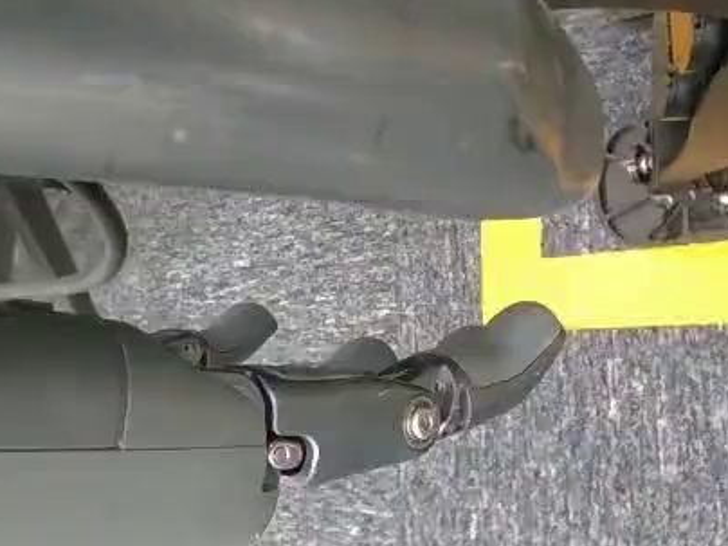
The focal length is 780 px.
Prompt: Assess if pixel <721, 375> is at a larger distance from the camera than pixel <233, 265>.
Response: no

Prompt: Camera-to-pixel <552, 442> range?
Response: The camera sees pixel <552, 442> at a depth of 0.679 m.

Prompt: Distance of pixel <172, 291> from the lens?
Response: The range from the camera to pixel <172, 291> is 1.034 m.

Prompt: Can you tell me whether pixel <334, 541> or pixel <712, 489> is closer to the camera?
Response: Between pixel <334, 541> and pixel <712, 489>, the lens is nearest to pixel <712, 489>.

